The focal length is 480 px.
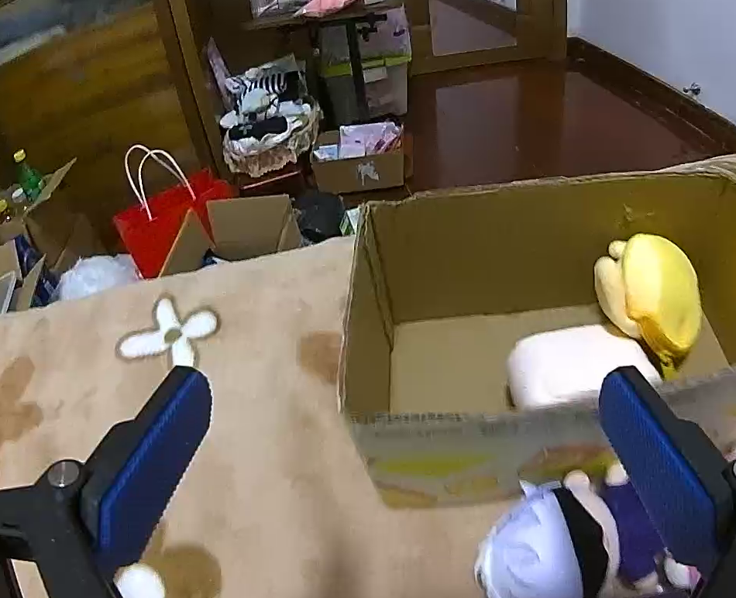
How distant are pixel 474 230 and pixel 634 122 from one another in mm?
1562

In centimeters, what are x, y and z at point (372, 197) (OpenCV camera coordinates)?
(1.0, -26.5, 123.0)

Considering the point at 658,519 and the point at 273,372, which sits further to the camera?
the point at 273,372

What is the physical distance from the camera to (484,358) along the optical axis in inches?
12.47

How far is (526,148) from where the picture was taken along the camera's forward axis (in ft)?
4.532

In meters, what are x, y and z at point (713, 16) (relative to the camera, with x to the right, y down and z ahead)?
(1.084, -0.856, 1.012)

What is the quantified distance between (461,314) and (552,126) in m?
1.381

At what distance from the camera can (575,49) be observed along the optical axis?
1821mm

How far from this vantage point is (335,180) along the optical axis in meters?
1.206

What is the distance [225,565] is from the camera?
0.243 metres

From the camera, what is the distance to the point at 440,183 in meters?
1.292

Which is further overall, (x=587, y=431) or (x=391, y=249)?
(x=391, y=249)

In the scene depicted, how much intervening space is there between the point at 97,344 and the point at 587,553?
15.90 inches

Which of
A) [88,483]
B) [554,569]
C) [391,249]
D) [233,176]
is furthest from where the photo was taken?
[233,176]

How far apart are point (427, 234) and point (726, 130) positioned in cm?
148.5

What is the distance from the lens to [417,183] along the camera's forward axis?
1306 mm

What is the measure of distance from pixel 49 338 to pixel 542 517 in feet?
1.457

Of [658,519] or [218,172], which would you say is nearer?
[658,519]

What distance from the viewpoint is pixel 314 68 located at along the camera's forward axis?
139.5 centimetres

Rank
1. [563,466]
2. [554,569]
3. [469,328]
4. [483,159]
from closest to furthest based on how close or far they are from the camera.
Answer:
[554,569], [563,466], [469,328], [483,159]

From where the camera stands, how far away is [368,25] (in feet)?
3.519

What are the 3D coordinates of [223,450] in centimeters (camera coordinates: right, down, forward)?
(-9.7, 10.3, 30.0)

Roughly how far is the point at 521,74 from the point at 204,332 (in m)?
1.886
